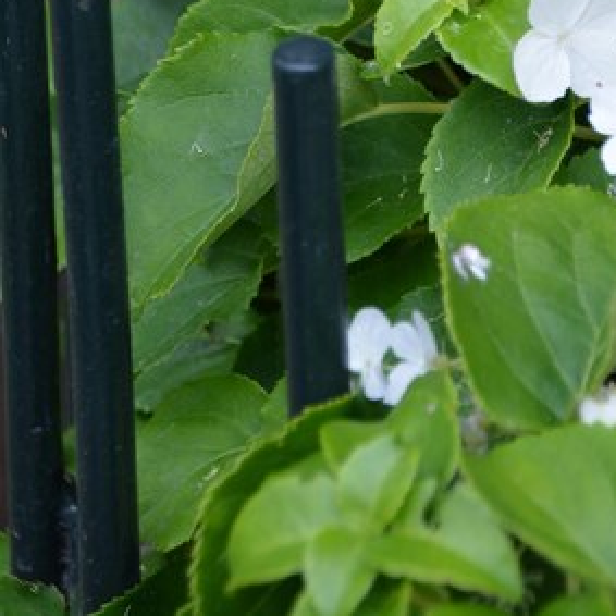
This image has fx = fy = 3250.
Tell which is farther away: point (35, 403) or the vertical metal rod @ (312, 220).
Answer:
point (35, 403)
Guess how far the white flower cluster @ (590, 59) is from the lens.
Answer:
29 inches
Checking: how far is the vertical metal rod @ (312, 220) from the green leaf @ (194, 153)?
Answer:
5 inches
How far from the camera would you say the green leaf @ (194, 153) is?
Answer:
31 inches
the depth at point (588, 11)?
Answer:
29 inches
